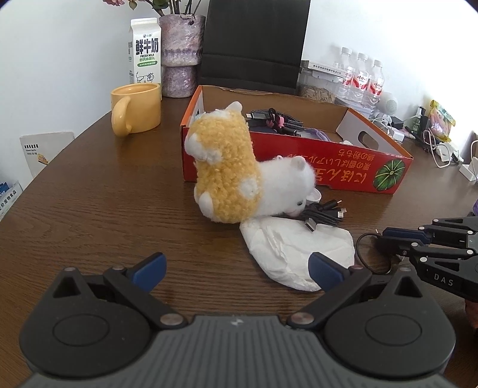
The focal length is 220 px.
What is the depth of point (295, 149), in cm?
23.9
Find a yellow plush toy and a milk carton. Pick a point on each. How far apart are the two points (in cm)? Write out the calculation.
Yellow plush toy: at (224, 166), depth ≈ 17.8 cm
Milk carton: at (145, 51), depth ≈ 41.8 cm
Difference in the image plane ≈ 39.3 cm
Depth difference = 41.8 − 17.8 = 24.0 cm
Distance = √(difference in the image plane² + depth difference²) = √(39.3² + 24.0²) = 46.0 cm
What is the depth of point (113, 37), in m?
0.494
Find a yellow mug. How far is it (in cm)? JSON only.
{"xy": [137, 107], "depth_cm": 33.1}
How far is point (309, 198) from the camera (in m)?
0.248
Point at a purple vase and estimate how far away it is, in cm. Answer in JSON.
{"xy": [181, 57], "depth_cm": 47.1}
